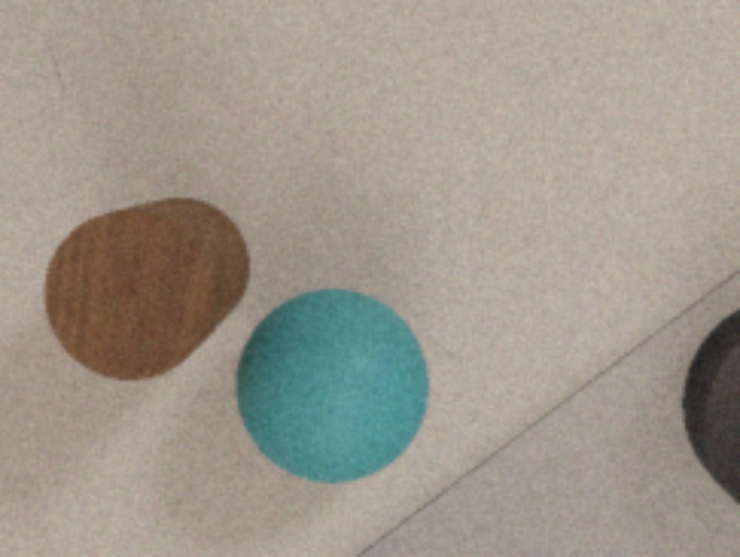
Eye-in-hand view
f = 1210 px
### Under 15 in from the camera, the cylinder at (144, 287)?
Yes.

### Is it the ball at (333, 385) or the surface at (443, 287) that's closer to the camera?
The ball at (333, 385).

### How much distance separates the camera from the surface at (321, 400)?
23.0 cm.

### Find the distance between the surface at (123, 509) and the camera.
27.4 cm.

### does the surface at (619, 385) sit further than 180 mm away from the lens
Yes.

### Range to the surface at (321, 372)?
23.0 cm.

